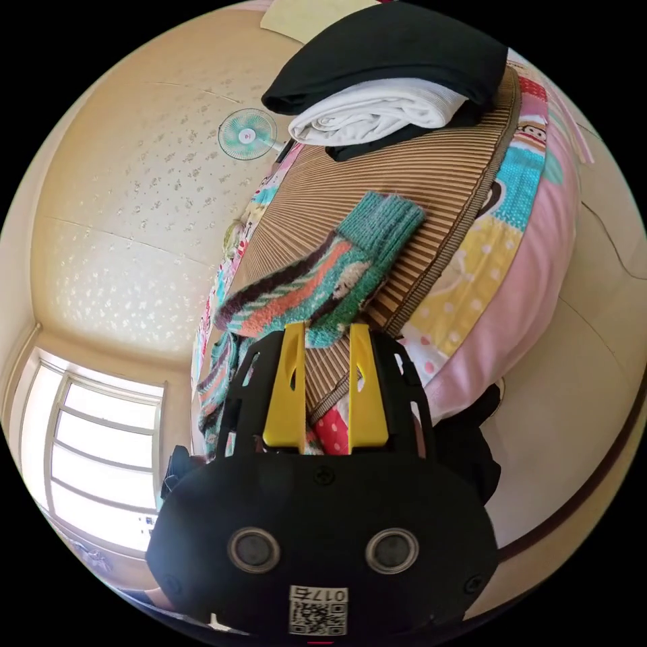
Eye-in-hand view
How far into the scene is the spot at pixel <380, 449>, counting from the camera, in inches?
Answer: 2.3 inches
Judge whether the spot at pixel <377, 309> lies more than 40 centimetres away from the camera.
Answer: No
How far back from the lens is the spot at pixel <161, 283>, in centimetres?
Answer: 131.4 centimetres
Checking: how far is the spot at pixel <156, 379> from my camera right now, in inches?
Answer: 62.7 inches
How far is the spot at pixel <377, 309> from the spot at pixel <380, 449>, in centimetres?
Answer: 14.4 centimetres
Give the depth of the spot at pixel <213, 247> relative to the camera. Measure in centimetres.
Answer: 137.7 centimetres
